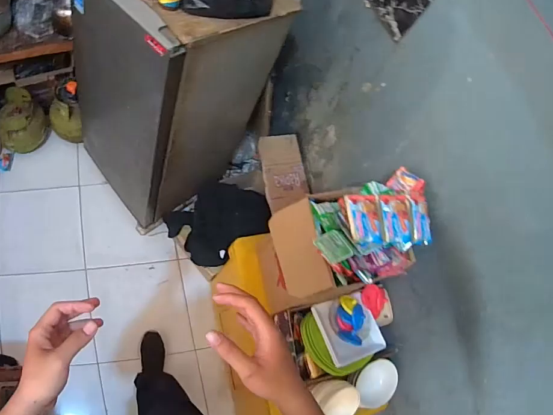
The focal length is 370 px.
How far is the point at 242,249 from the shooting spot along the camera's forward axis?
3.968 feet

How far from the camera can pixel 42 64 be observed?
1.34 meters

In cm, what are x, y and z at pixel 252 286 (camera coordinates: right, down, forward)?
(-6.8, 24.5, 113.1)

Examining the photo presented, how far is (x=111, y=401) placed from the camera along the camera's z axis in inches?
48.39

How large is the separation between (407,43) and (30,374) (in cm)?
114.7

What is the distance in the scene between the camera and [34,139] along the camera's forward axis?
141.5 cm

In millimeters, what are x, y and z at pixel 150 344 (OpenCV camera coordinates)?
(-486, 565, 1370)

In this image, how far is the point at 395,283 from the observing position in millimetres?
1166

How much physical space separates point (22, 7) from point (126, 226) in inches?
43.68

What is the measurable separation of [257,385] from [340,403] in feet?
2.27

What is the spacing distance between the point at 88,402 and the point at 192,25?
4.553 ft

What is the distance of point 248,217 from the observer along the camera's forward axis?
170.0 cm

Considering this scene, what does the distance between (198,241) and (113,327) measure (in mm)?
514

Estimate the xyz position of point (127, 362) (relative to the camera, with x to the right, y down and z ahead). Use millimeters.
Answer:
(-561, 636, 1305)

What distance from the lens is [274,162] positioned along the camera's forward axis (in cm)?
150.8

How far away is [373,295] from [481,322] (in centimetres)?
38.4

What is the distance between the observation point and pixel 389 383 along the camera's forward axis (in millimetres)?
1070

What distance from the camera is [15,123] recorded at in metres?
1.30
